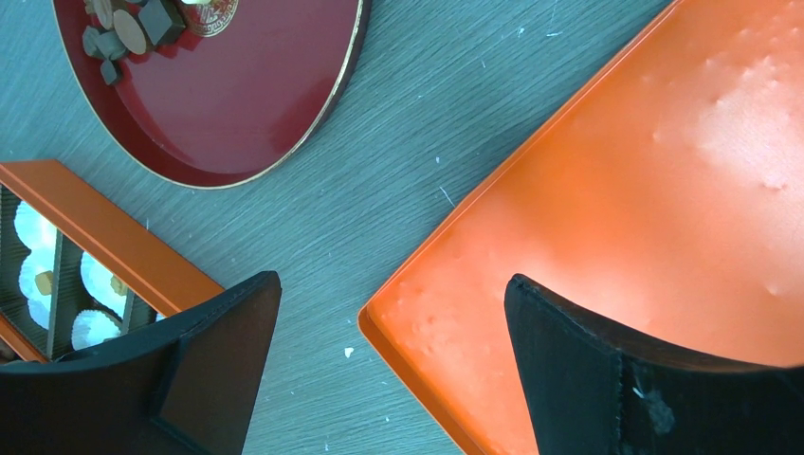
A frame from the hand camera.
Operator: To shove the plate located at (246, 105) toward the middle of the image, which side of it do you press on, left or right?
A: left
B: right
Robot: A: left
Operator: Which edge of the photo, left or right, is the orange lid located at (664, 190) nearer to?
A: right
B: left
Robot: A: right
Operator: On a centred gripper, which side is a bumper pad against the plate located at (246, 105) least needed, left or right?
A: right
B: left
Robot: A: right
